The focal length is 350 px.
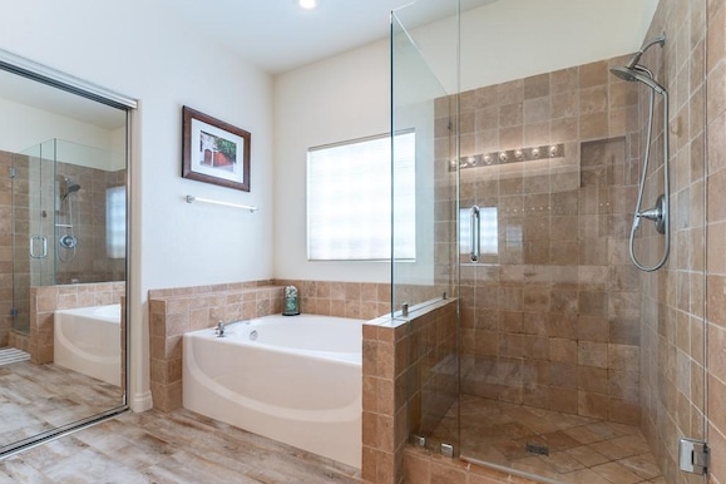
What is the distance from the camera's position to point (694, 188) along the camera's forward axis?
1.25m

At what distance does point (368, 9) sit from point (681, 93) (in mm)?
1919

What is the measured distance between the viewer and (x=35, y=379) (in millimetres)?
1944

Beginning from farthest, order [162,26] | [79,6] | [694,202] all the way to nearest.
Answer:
[162,26] → [79,6] → [694,202]

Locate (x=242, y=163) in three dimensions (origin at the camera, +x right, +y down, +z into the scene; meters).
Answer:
(-1.02, -0.66, 2.97)

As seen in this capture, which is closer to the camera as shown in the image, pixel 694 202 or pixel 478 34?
pixel 694 202

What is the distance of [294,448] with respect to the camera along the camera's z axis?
1.77 meters

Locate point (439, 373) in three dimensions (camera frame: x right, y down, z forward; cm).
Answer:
(42, 73, 190)

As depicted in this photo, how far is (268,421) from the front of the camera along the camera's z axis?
1.88m

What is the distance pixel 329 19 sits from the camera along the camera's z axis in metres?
2.55

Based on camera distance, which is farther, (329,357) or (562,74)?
(562,74)

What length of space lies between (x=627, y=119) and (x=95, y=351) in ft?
11.5

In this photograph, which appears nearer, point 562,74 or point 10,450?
point 10,450

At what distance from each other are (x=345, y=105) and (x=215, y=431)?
253 cm

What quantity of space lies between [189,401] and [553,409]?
229cm

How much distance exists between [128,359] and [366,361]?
1.72m

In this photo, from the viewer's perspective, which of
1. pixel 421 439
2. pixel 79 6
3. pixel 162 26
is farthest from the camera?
pixel 162 26

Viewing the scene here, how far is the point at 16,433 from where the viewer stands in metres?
1.77

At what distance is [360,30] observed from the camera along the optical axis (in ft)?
8.80

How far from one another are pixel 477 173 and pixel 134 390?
2.67 m

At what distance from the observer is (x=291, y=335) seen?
273cm

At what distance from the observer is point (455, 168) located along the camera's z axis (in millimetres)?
2389

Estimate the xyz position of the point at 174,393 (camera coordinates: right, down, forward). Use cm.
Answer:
(-121, 97, 221)
